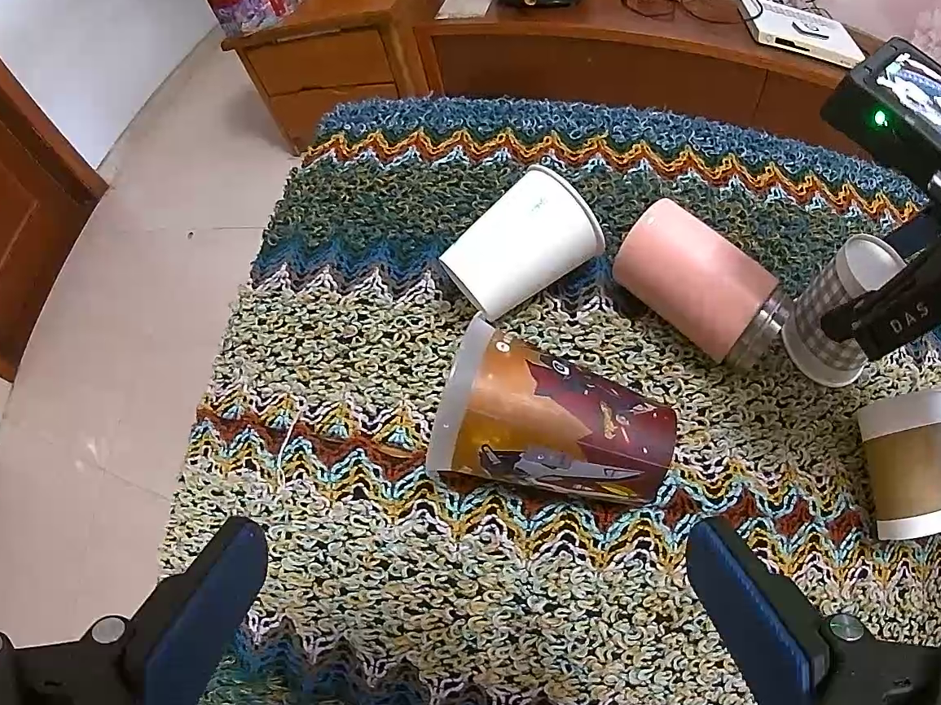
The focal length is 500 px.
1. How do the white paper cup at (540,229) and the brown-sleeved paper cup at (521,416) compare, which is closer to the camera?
The brown-sleeved paper cup, it seems.
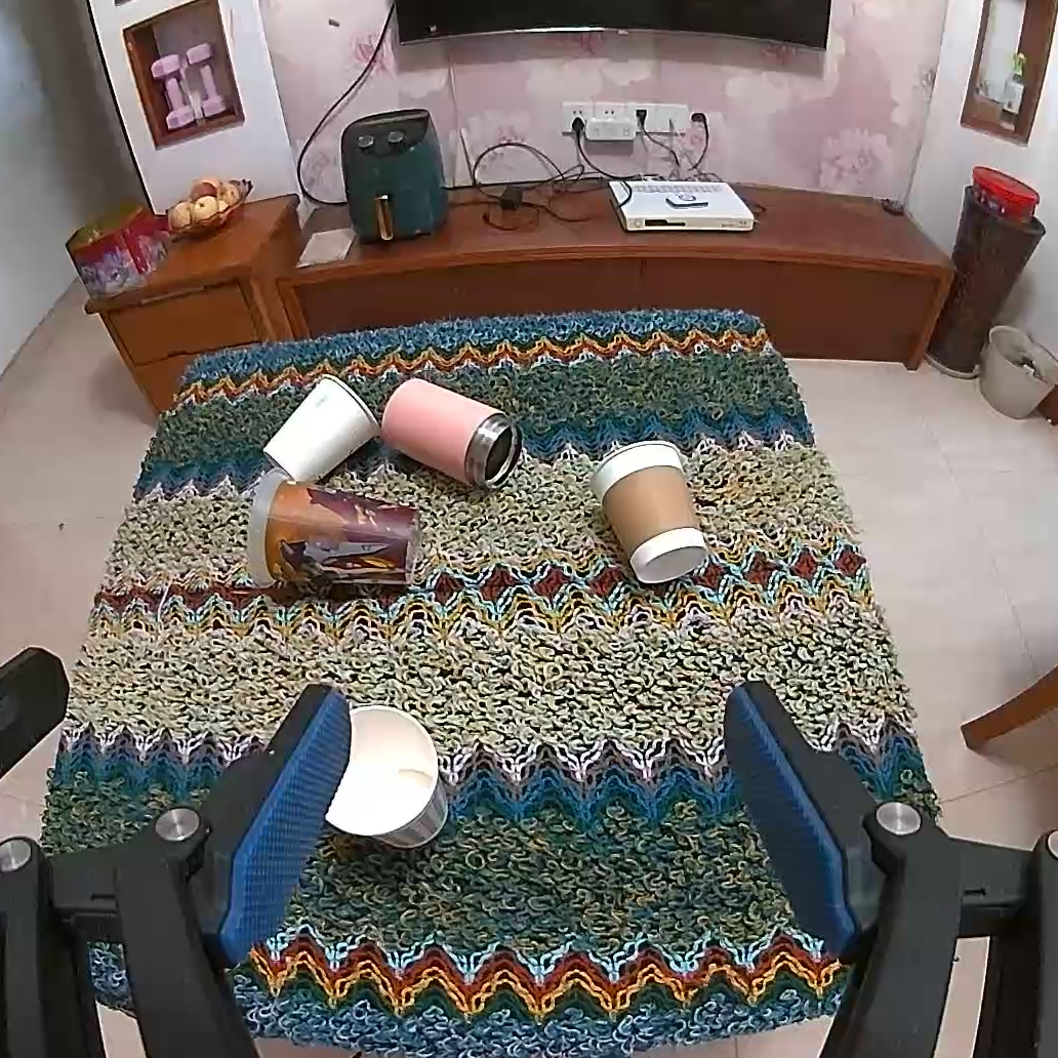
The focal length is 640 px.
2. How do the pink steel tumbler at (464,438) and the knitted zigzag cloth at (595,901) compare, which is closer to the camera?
The knitted zigzag cloth, it seems.
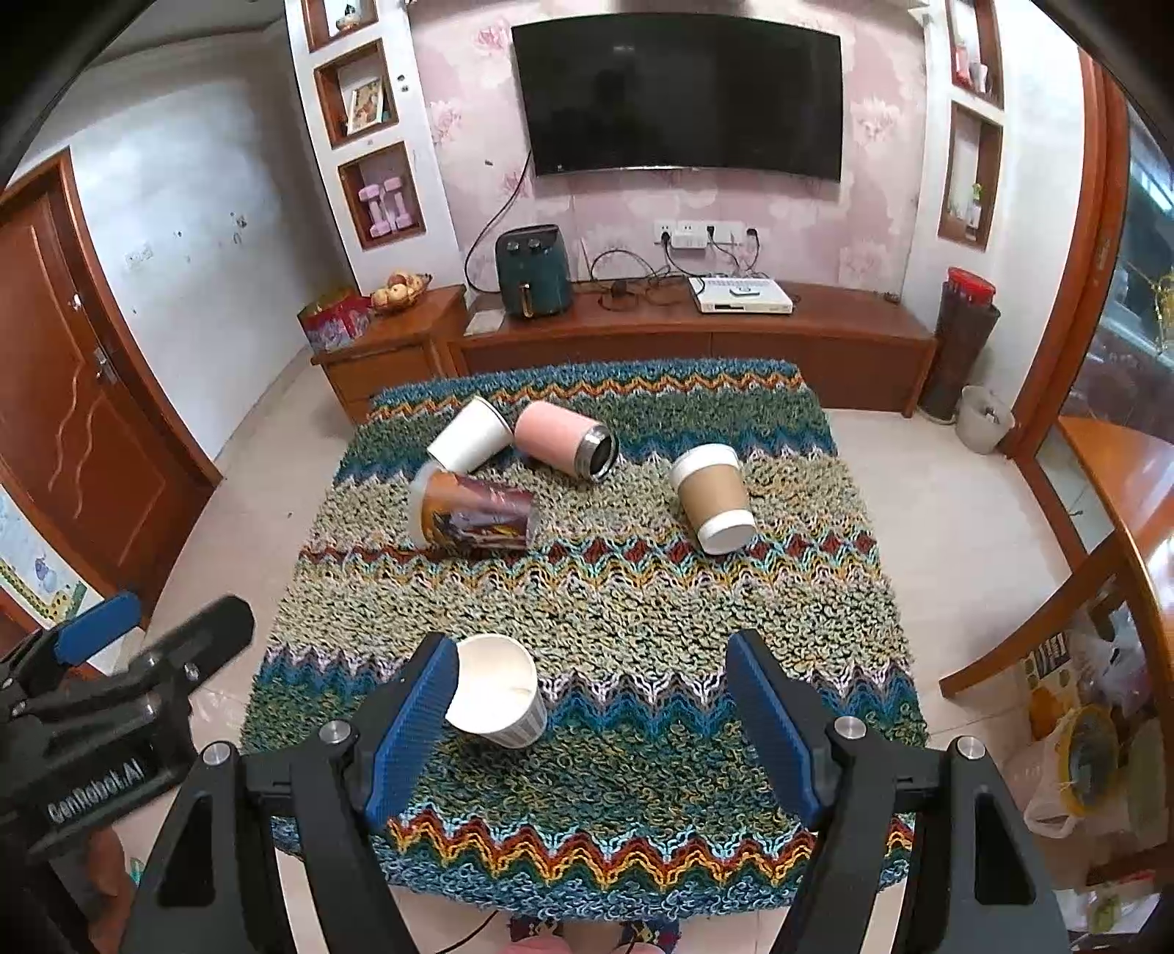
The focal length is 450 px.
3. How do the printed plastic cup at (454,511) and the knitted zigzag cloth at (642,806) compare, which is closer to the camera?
The knitted zigzag cloth, it seems.
